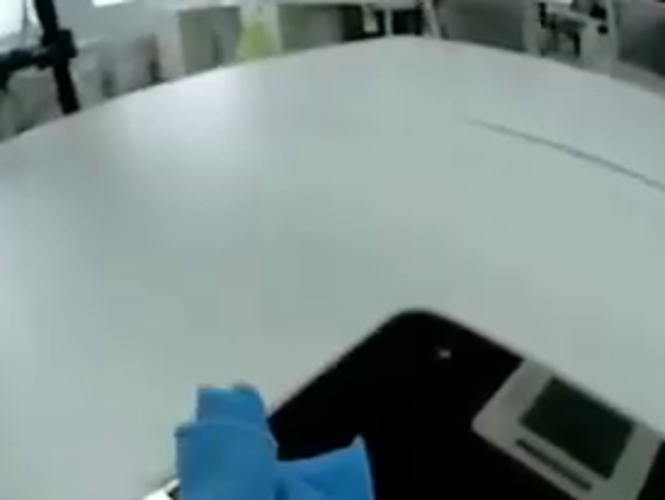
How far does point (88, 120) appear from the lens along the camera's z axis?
0.579 meters

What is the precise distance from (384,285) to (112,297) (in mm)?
136

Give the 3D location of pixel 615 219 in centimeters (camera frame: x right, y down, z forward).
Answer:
(20.3, -3.0, 32.7)

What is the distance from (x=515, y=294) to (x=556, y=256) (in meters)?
0.056

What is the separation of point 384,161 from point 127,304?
0.234 m

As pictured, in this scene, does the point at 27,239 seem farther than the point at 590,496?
Yes

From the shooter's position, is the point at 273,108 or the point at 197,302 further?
the point at 273,108

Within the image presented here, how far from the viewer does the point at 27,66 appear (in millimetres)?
692

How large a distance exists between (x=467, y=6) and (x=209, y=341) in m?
2.056

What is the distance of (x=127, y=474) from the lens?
14.9 cm

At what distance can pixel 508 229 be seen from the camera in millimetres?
303

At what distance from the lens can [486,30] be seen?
1.879m

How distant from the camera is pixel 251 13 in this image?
12.301ft

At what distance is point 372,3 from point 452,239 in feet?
12.668

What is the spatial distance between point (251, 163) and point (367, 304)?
200 mm

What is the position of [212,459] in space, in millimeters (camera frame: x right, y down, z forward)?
(-29, 52, 116)

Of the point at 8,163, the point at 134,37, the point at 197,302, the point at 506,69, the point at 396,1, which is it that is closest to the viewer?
the point at 197,302

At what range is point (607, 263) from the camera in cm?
27.5

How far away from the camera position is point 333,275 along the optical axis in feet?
0.839

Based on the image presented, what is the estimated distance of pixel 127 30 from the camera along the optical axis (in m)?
4.519

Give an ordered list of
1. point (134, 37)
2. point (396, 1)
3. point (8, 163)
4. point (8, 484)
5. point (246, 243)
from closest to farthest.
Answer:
1. point (8, 484)
2. point (246, 243)
3. point (8, 163)
4. point (396, 1)
5. point (134, 37)

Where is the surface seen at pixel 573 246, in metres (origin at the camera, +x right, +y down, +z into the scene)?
(0.148, -0.008, 0.290)
